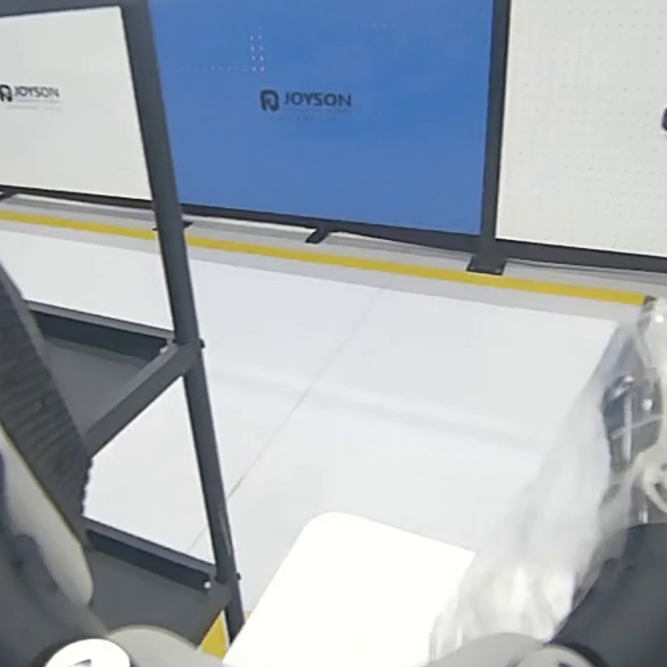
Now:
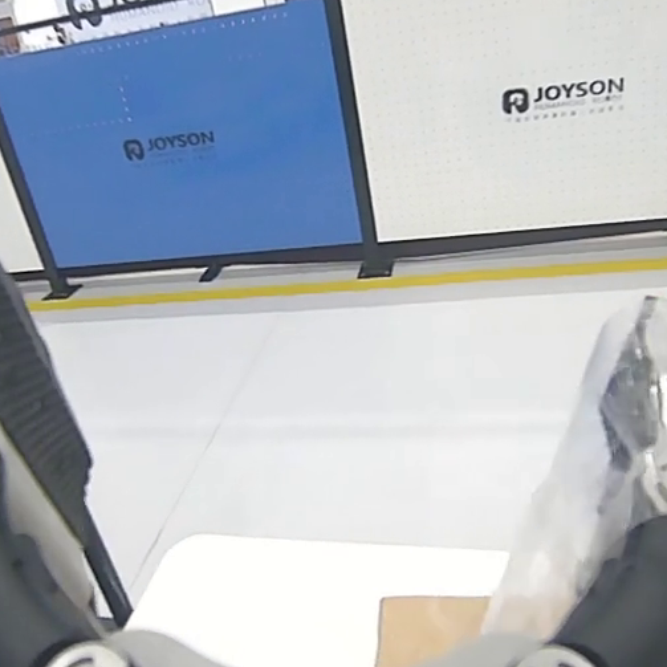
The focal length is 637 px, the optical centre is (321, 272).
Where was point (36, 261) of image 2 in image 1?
[147, 193]
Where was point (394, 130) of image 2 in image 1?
[536, 126]
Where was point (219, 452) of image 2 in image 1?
[304, 419]
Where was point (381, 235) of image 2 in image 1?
[501, 231]
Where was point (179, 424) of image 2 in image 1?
[267, 383]
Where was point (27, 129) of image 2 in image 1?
[164, 65]
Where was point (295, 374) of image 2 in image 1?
[389, 356]
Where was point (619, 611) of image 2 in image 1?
on the gripper
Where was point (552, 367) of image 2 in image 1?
hidden
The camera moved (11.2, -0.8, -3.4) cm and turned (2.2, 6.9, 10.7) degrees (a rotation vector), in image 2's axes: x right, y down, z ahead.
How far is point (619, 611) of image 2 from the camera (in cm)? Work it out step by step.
Same point in image 1: it moves with the camera, so can't triangulate
Depth ≈ 6.7 cm
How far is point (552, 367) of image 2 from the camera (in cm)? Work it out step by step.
Same point in image 1: hidden, so can't triangulate
Depth ≈ 181.3 cm
